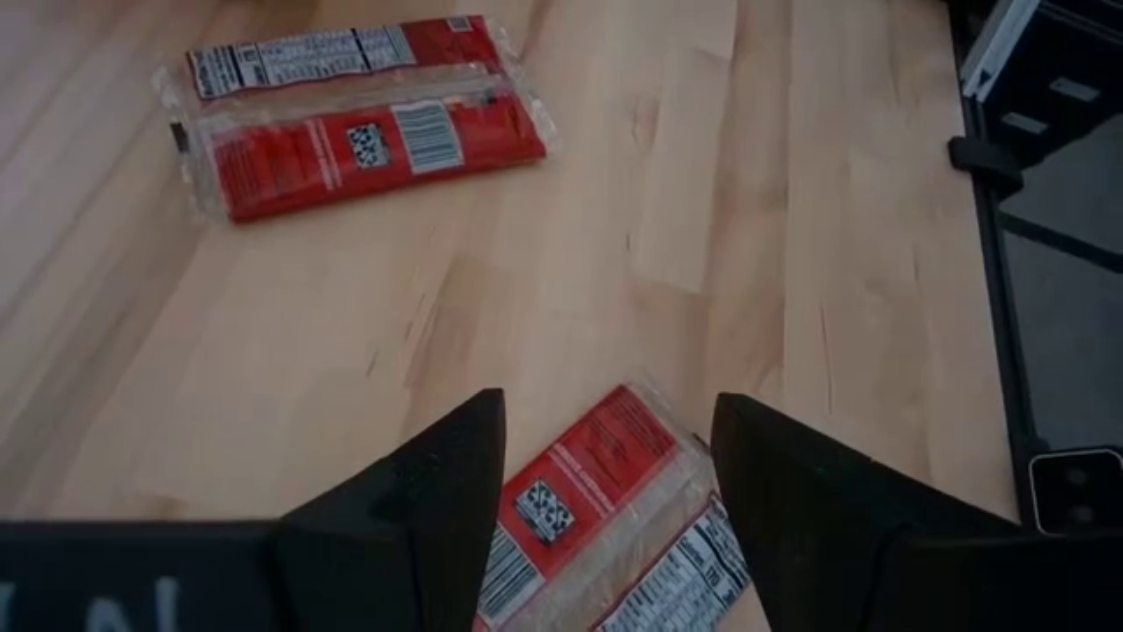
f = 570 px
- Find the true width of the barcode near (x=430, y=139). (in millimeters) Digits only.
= 27
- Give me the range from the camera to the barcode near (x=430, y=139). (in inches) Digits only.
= 11.6
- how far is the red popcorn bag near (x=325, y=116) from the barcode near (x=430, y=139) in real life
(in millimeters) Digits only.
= 52
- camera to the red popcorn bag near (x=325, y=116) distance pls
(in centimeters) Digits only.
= 28.1
